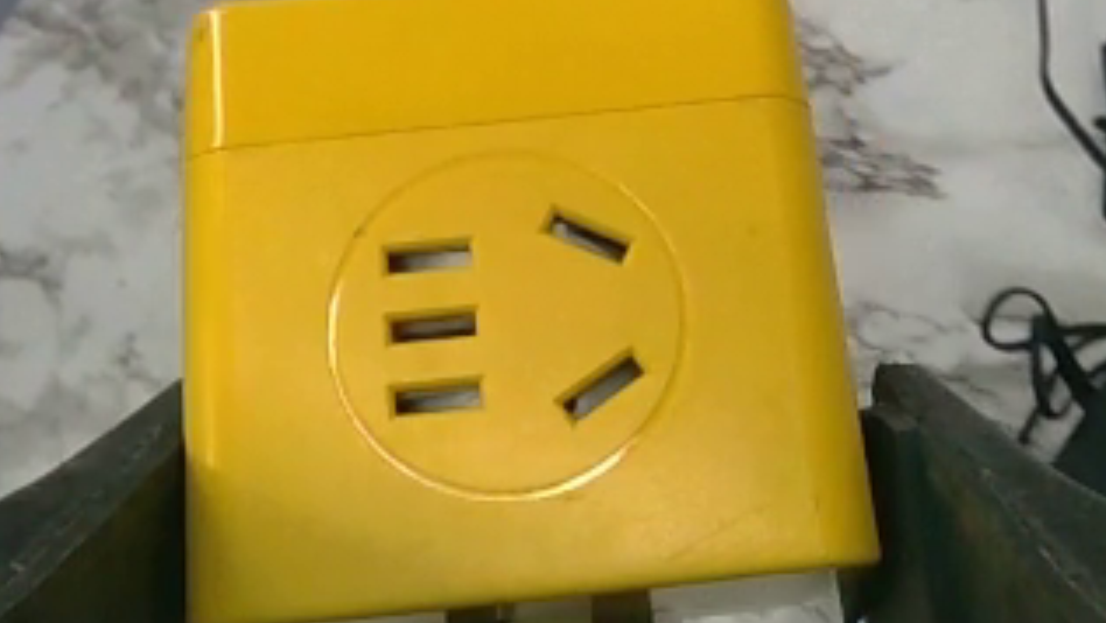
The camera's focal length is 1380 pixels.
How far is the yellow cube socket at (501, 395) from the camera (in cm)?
11.7
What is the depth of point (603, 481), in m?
0.114
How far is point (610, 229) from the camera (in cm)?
12.1
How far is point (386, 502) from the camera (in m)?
0.113
